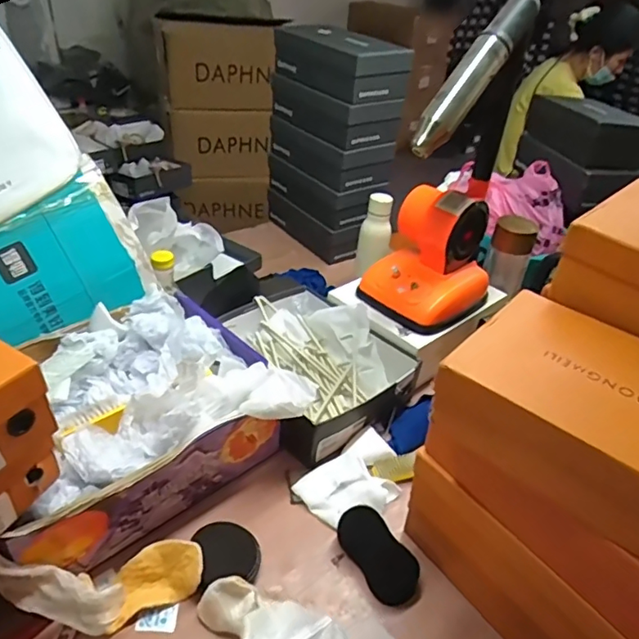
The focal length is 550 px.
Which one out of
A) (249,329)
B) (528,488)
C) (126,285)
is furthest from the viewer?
(249,329)

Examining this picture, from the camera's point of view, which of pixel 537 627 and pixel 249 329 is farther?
pixel 249 329

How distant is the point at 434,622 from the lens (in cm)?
65.1

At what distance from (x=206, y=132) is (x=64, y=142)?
5.944 feet

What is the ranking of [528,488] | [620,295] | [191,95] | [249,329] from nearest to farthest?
[528,488] < [620,295] < [249,329] < [191,95]

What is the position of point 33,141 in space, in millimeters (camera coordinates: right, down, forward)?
(-394, -246, 764)

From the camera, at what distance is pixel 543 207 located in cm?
120.4

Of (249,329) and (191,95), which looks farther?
(191,95)

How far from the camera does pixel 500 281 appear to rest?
1.115 m

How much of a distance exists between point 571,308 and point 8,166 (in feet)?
2.434

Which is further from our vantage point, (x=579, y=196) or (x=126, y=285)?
(x=579, y=196)

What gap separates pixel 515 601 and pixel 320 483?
0.308m

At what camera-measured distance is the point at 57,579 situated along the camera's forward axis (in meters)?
0.587

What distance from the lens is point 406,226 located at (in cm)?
101.1

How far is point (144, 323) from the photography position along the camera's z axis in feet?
2.831

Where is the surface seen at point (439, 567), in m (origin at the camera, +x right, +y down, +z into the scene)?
(0.161, 0.333, 0.720)

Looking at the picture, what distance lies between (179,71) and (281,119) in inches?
50.73

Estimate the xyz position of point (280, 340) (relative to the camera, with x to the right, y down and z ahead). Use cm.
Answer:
(-7.1, 3.9, 98.9)

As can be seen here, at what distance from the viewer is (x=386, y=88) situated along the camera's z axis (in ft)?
3.727

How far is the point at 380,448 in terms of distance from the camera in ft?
2.786

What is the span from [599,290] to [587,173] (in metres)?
0.779

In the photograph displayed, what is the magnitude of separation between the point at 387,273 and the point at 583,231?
18.00 inches

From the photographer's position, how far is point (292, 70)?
1256 millimetres
